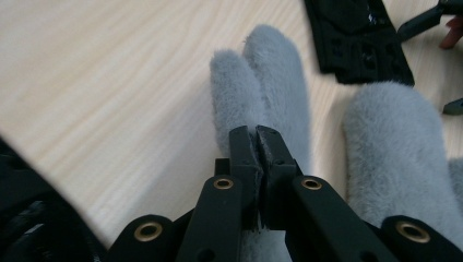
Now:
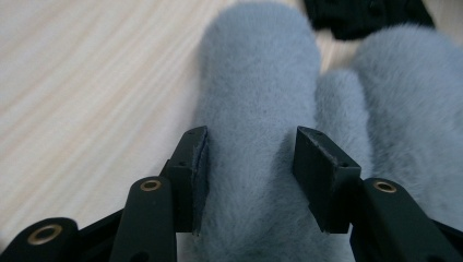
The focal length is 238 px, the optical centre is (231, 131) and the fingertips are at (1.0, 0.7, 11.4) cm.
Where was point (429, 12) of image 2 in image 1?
[410, 70]
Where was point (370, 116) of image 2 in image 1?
[361, 146]
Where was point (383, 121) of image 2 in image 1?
[369, 151]
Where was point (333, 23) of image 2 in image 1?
[337, 70]
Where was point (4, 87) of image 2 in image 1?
[84, 99]
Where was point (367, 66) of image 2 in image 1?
[361, 109]
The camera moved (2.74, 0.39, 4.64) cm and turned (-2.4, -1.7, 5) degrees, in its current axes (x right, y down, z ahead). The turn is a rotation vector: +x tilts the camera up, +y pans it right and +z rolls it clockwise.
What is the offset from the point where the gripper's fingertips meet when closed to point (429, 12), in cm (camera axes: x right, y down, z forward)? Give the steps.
Same point in image 1: (410, 70)
Lens distortion: small
With the camera's turn undone = (410, 70) rotated by (2.4, 1.7, -5) degrees = (417, 41)
Disparity in y = 41 - 12 = 29 px
Pixels from centre = 41 - 131 = -90 px
Depth = (focal length · move down - pixels from centre · move ahead) / disparity = (238 · 0.39 - (-90) · 4.64) / 29 = (92.82 - (-417.6)) / 29 = 510.42 / 29 = 17.6 cm
Right of the camera ≈ 14.8 cm
Down from the camera ≈ -8.9 cm
Offset = (right, down, depth) - fingertips = (14.8, -8.9, 17.6) - (1.0, 0.7, 11.4) = (13.8, -9.6, 6.2) cm
Would the fingertips close on that exact spot? no
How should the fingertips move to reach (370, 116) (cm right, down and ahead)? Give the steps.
Same point in image 1: (361, 146)
Lens distortion: small
With the camera's turn undone = (361, 146) rotated by (2.4, 1.7, -5) degrees = (371, 124)
Disparity in y = 124 - 116 = 8 px, too small to triangulate
Estimated depth ≈ 12.7 cm
Right of the camera = (x - centre x) · depth / focal length = (370 - 231) · 12.7 / 238 = 7.4 cm
Down from the camera = (y - centre y) · depth / focal length = (116 - 131) · 12.7 / 238 = -0.8 cm
Offset = (right, down, depth) - fingertips = (7.4, -0.8, 12.7) - (1.0, 0.7, 11.4) = (6.4, -1.5, 1.3) cm
Would the fingertips close on that exact spot? no
